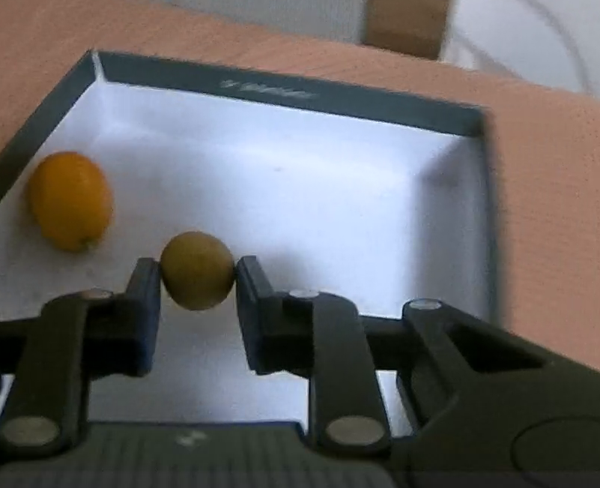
Between the surface at column 406, row 122 and the surface at column 328, row 16, the greater distance from the camera belongs to the surface at column 328, row 16.
The straight-line distance between the surface at column 380, row 279 and the surface at column 120, row 323 is 12.8 centimetres.
The distance from the surface at column 406, row 122 to the surface at column 518, row 484 is 18.0 centimetres.
